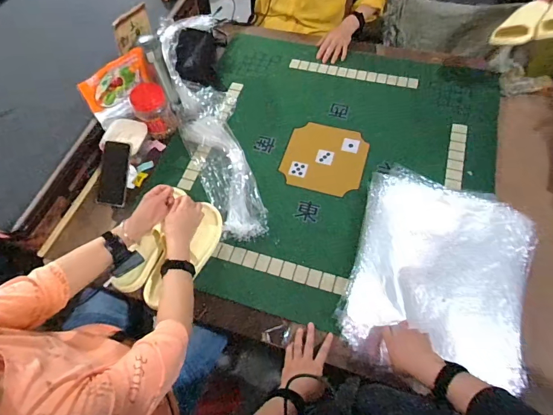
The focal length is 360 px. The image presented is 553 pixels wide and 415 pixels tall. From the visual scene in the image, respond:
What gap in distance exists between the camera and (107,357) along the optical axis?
672 mm

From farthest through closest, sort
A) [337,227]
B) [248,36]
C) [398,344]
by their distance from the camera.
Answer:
[248,36]
[337,227]
[398,344]

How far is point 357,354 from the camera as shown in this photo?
689 mm

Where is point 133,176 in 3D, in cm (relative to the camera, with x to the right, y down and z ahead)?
(-36.2, -8.0, 91.7)

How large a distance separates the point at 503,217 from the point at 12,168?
1.157 meters

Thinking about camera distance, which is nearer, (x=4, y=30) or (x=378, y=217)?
(x=378, y=217)

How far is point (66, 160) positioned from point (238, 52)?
593mm

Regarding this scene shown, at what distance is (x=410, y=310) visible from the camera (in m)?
0.731

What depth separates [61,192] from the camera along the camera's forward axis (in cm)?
87.7

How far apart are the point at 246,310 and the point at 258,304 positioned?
0.041m

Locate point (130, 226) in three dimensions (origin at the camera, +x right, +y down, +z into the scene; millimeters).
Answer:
(-322, 42, 797)

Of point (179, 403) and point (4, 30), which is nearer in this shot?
point (179, 403)

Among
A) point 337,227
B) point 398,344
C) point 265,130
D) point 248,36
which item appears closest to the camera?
point 398,344

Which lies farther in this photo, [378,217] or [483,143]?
[483,143]

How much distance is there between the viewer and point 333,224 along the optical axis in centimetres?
85.2

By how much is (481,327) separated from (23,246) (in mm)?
986

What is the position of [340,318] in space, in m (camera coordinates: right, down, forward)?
(0.128, 0.223, 0.724)

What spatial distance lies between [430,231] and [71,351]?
0.718 metres

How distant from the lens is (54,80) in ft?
3.379

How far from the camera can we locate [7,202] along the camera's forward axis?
864 millimetres

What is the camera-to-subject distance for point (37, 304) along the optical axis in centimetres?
64.1

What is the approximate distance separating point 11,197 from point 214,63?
646 mm

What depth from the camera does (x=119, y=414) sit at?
1.587 ft
